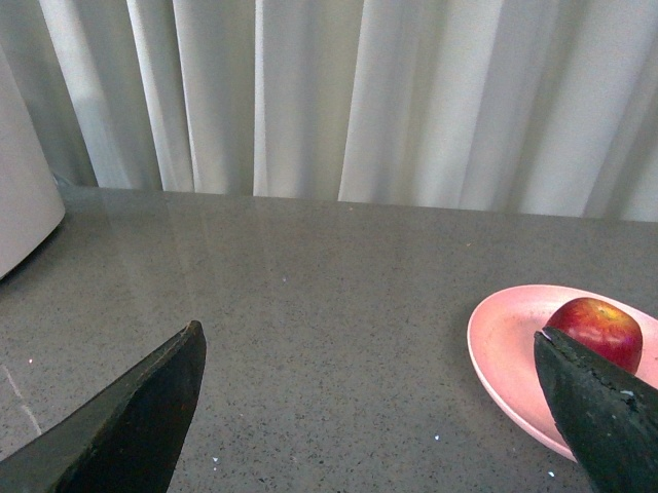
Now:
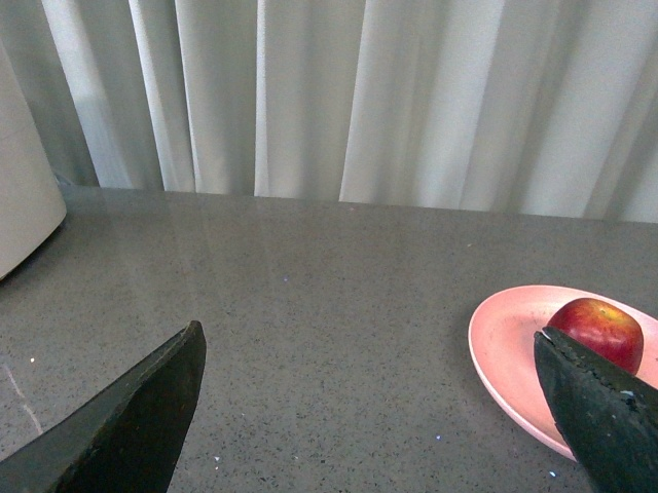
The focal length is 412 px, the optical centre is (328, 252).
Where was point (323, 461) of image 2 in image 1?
[321, 462]
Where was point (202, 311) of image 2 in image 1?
[200, 312]
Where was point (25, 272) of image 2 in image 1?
[23, 273]
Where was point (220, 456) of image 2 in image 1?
[218, 457]
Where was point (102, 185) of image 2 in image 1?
[101, 185]
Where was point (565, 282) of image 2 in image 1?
[565, 282]
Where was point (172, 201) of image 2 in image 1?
[170, 201]
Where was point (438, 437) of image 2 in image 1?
[437, 437]
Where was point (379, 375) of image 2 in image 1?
[378, 375]
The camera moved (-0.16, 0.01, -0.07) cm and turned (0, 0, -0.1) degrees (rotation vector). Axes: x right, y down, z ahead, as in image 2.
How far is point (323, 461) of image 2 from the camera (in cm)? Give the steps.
Match in image 1: (321, 462)
Lens distortion: small
With the camera's turn undone = (321, 462) rotated by (0, 0, 0.1) degrees = (321, 462)
Shift in x = 321 - 323 = -2 px, too small to triangulate
Depth ≈ 32.4 cm
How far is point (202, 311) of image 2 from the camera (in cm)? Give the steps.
Match in image 1: (200, 312)
Lens distortion: small
With the camera's turn undone = (200, 312) rotated by (0, 0, 0.1) degrees = (200, 312)
Shift in x = 200 - 202 = -2 px, too small to triangulate
Depth ≈ 48.0 cm
